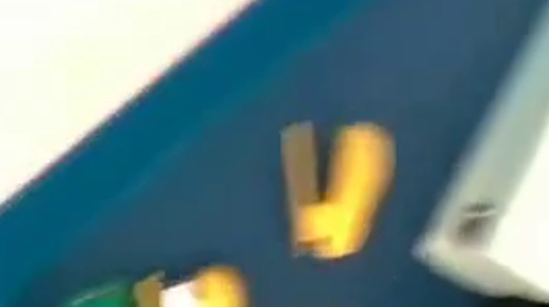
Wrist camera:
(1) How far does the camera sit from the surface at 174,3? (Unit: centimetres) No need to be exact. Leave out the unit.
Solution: 21
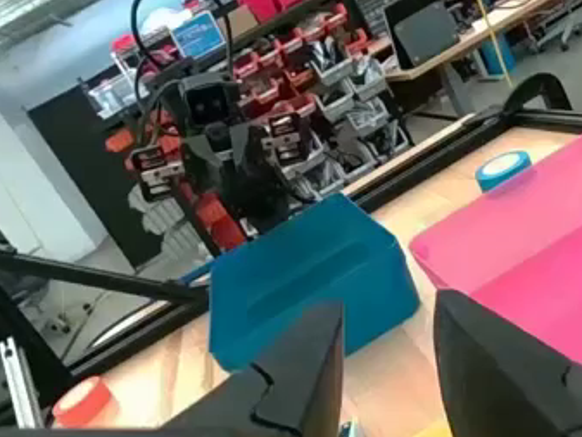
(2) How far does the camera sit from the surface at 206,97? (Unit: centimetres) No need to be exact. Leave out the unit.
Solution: 60
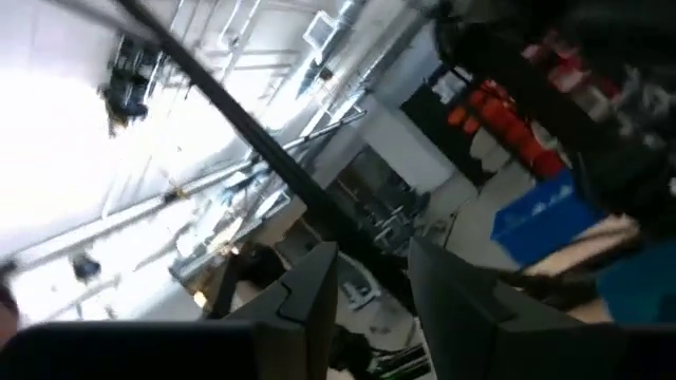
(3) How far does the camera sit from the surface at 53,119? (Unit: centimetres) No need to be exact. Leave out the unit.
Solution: 265
